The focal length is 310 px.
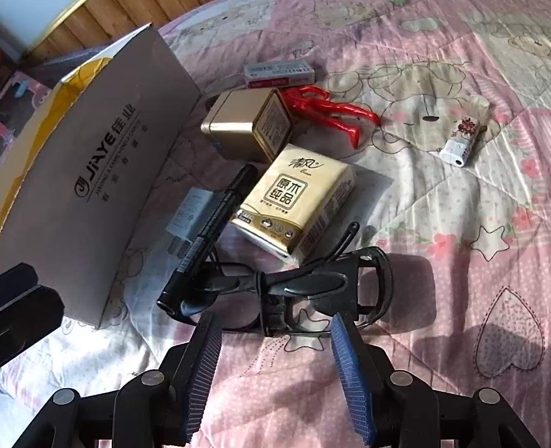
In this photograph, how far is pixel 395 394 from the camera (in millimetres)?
69

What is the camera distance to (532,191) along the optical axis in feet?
0.515

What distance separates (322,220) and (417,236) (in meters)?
0.061

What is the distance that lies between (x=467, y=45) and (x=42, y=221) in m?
0.444

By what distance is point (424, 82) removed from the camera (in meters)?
0.240

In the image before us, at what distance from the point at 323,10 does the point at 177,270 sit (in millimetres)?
437

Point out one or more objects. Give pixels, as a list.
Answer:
- black glasses (277, 294)

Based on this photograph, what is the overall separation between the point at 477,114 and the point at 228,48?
0.370 meters

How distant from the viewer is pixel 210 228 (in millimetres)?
210

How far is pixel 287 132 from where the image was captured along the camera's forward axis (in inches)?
9.80

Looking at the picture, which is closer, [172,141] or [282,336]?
[282,336]

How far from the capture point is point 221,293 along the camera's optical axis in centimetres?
18.5

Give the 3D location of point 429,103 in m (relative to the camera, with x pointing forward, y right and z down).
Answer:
(0.227, 0.132, -0.105)

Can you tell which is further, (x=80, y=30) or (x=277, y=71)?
(x=80, y=30)

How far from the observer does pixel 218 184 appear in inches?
10.54

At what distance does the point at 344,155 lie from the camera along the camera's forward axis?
23.1 cm

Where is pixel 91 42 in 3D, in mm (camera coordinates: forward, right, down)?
(640, -515, -520)

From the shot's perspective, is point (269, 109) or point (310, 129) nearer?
point (269, 109)
